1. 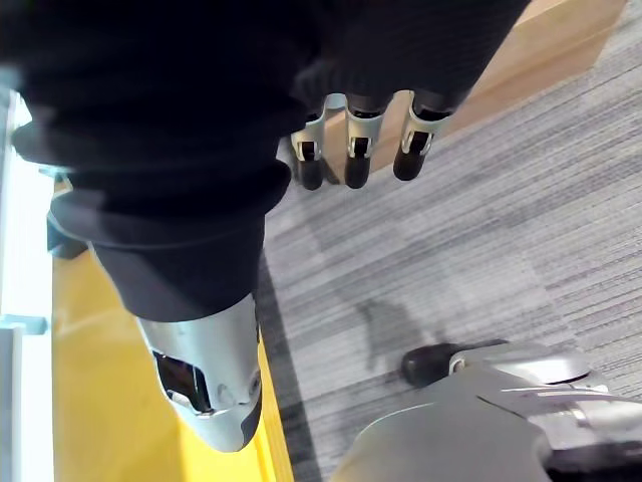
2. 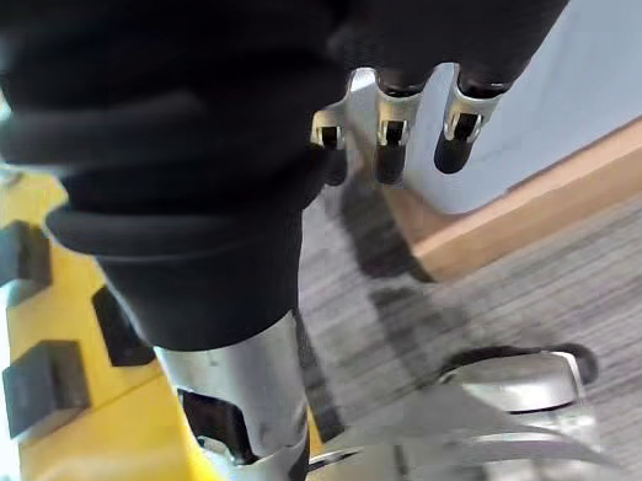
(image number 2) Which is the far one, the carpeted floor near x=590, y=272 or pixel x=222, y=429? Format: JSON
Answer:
{"result": "carpeted floor near x=590, y=272"}
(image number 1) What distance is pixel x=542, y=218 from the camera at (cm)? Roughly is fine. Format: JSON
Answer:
{"result_cm": 54}
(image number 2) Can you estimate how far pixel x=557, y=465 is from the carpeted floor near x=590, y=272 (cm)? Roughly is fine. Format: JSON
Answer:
{"result_cm": 49}
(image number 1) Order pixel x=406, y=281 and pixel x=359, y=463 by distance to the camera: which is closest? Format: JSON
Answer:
{"result": "pixel x=359, y=463"}
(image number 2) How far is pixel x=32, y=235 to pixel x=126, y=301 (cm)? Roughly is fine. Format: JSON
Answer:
{"result_cm": 72}
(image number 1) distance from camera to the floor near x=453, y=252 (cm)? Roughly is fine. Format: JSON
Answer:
{"result_cm": 58}
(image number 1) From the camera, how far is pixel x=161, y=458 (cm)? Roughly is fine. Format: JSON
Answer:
{"result_cm": 46}
